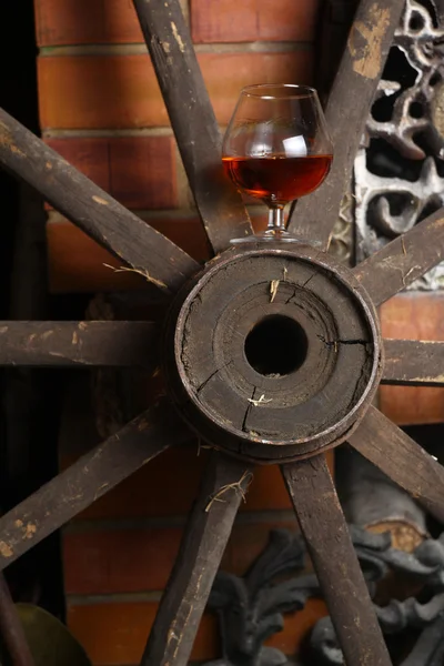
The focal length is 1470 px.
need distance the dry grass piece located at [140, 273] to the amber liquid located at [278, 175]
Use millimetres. about 137 millimetres
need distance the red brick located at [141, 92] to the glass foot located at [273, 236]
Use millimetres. about 242 millimetres
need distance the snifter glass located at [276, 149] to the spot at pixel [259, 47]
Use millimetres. about 206 millimetres
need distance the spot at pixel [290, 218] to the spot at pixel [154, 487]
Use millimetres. about 324 millimetres
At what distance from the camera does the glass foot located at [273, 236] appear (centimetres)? about 116.9 centimetres
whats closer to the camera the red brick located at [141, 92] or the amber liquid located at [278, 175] the amber liquid
